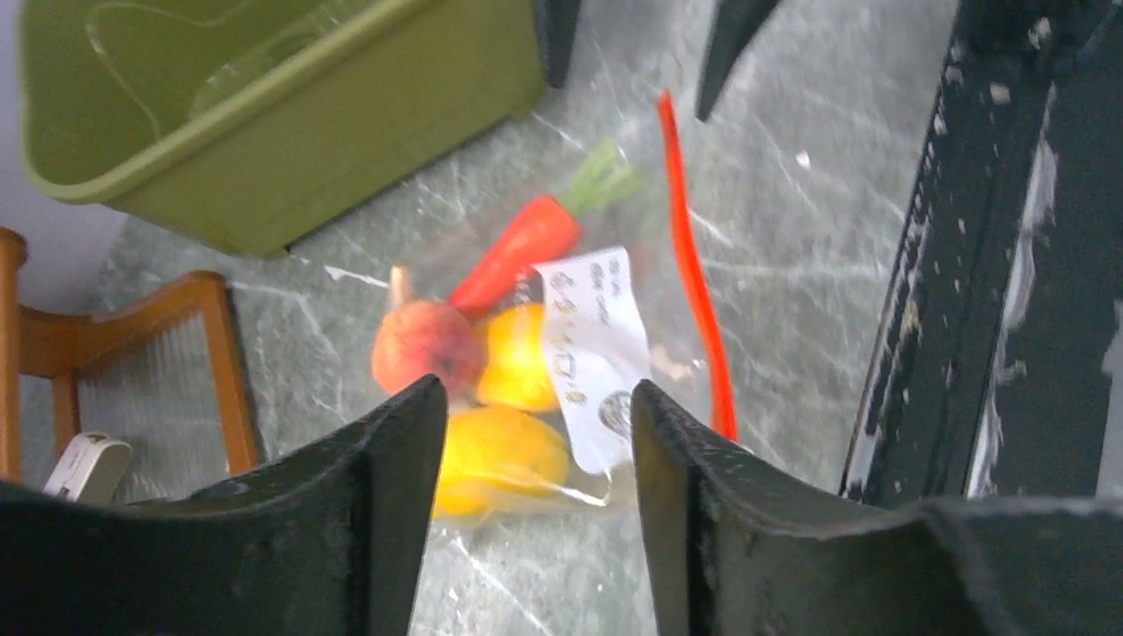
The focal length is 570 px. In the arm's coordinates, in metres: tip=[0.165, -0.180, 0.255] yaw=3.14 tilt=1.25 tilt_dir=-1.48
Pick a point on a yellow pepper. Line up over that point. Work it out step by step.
Yellow pepper: at (517, 384)
Where the gripper would land: (650, 473)
Gap right in the picture: about -0.066 m
Gap up in the picture: about 0.043 m
Picture right, in the arm's axes = (cos(yaw), sin(yaw)) = (cos(3.14), sin(3.14)) = (-1.000, 0.002)
Picture up, in the arm's axes = (-sin(yaw), cos(yaw)) = (-0.002, -1.000)
Move = gap right * picture right + gap up * picture up = -0.066 * (-1.000, 0.002) + 0.043 * (-0.002, -1.000) = (0.066, -0.043) m
New position = tip + move = (0.165, -0.180) + (0.066, -0.043) = (0.231, -0.223) m
Distance to move = sqrt(0.066^2 + (-0.043)^2) = 0.079 m
Lined up before the move (within 0.02 m)? 0.079 >= 0.02, so no
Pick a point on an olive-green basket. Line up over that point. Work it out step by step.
Olive-green basket: at (228, 115)
Where the gripper would land: (650, 473)
Gap right in the picture: about -0.223 m
Gap up in the picture: about 0.195 m
Picture right, in the arm's axes = (cos(yaw), sin(yaw)) = (cos(3.14), sin(3.14)) = (-1.000, 0.002)
Picture up, in the arm's axes = (-sin(yaw), cos(yaw)) = (-0.002, -1.000)
Move = gap right * picture right + gap up * picture up = -0.223 * (-1.000, 0.002) + 0.195 * (-0.002, -1.000) = (0.223, -0.195) m
New position = tip + move = (0.165, -0.180) + (0.223, -0.195) = (0.388, -0.375) m
Distance to move = sqrt(0.223^2 + (-0.195)^2) = 0.296 m
Lined up before the move (within 0.02 m)? 0.296 >= 0.02, so no
